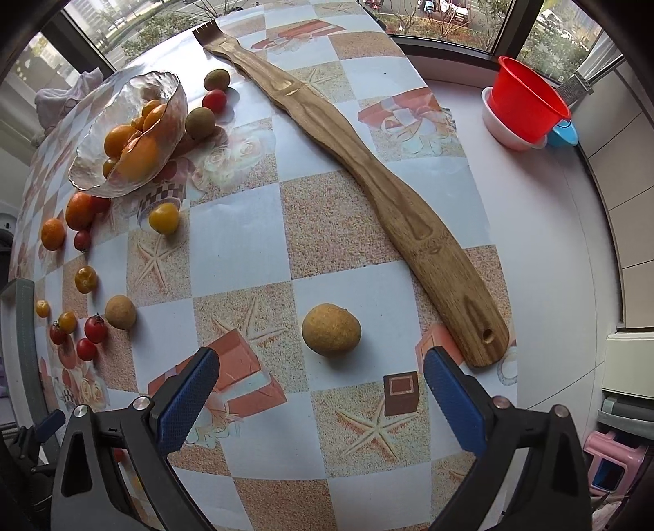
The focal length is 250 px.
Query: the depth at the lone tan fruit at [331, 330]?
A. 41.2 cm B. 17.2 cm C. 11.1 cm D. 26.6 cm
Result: C. 11.1 cm
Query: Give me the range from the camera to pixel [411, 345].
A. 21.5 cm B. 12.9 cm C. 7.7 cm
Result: B. 12.9 cm
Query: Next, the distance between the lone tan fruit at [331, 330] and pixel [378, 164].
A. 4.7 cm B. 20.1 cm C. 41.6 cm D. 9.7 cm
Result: D. 9.7 cm
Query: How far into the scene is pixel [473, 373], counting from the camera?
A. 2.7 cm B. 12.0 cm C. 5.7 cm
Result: B. 12.0 cm
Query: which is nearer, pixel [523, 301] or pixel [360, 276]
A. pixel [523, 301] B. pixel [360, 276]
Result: B. pixel [360, 276]
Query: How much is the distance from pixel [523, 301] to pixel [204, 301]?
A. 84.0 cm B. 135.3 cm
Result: A. 84.0 cm
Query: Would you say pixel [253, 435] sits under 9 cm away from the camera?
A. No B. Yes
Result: A. No
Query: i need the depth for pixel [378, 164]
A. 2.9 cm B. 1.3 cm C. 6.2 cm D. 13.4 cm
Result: D. 13.4 cm
